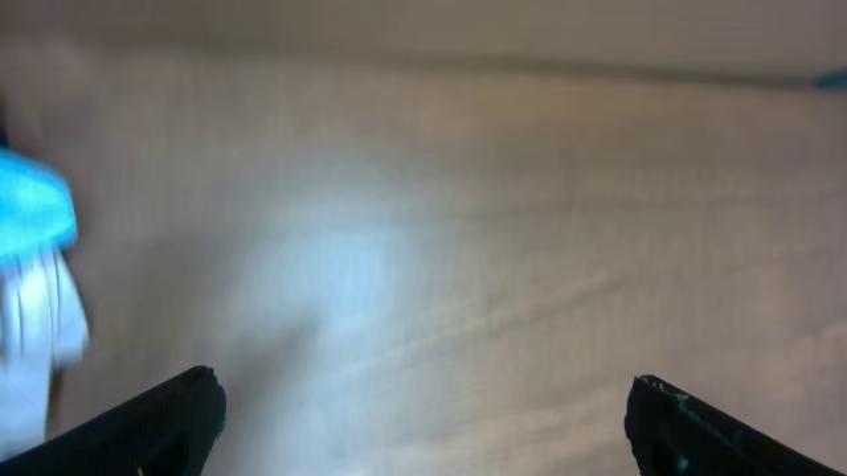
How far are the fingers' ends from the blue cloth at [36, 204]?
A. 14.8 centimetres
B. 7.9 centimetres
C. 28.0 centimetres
C. 28.0 centimetres
